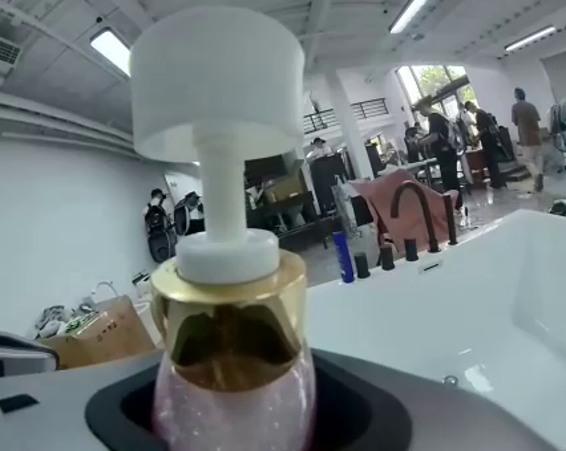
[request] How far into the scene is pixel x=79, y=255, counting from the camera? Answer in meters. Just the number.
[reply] 1.47
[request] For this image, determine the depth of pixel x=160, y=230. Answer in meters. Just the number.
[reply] 2.86
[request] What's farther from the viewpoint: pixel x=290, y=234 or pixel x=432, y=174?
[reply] pixel x=432, y=174
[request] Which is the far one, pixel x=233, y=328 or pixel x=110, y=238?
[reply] pixel x=110, y=238
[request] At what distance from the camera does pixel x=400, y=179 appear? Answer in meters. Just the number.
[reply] 1.28
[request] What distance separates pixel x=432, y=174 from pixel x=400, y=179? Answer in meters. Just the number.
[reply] 3.06
